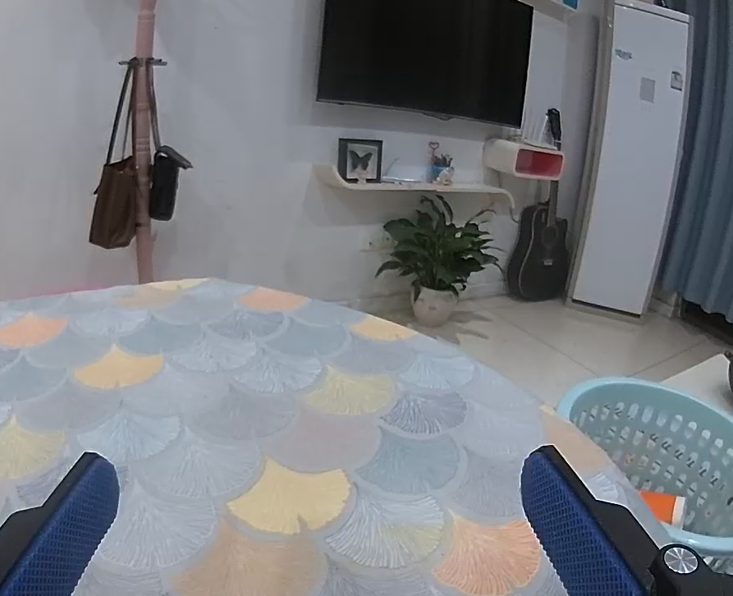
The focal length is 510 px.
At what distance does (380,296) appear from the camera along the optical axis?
2.24 m

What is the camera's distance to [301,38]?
1651 millimetres

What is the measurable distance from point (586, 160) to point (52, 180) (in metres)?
2.55

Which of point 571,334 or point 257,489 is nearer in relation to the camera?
point 257,489

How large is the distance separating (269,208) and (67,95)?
845mm

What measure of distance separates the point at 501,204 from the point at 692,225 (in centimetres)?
118.3

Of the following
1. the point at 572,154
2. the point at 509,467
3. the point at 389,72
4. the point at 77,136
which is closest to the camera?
the point at 509,467

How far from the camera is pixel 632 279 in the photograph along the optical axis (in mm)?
2467

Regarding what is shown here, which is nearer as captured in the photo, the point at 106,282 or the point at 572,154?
the point at 106,282

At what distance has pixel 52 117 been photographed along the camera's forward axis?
1.32 metres

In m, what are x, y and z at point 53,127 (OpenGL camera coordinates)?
(-0.986, 0.560, -1.330)

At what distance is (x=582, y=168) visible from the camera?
2.64 m

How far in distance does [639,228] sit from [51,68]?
2.69 metres

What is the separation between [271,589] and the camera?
0.552 feet

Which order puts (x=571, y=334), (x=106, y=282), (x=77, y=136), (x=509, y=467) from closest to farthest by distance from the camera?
(x=509, y=467)
(x=77, y=136)
(x=106, y=282)
(x=571, y=334)

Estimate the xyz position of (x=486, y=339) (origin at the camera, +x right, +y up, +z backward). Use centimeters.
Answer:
(51.9, -17.5, -214.1)

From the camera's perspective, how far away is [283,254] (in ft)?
6.35

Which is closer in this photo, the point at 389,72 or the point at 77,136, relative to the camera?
the point at 77,136

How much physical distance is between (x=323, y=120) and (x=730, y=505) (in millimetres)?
1752

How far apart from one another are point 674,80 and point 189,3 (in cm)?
226.3

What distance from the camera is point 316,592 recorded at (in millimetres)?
170

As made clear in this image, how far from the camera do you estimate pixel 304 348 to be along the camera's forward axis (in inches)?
13.37

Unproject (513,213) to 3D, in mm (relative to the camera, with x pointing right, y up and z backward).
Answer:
(756, 435, -2499)
